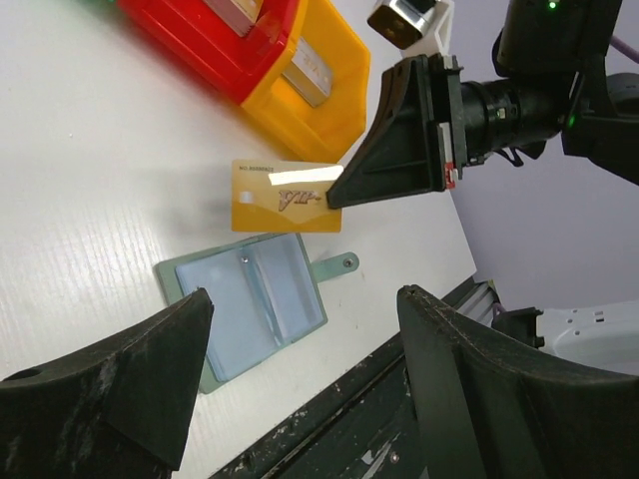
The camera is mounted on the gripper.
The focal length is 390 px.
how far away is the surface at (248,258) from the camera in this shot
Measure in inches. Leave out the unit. 13.6
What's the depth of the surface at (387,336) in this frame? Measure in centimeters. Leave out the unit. 49.0
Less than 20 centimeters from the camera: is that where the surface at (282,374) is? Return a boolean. False
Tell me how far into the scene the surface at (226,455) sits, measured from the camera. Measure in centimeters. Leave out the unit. 29.0
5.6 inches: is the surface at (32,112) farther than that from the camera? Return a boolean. True
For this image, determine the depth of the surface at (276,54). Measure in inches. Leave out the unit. 13.8
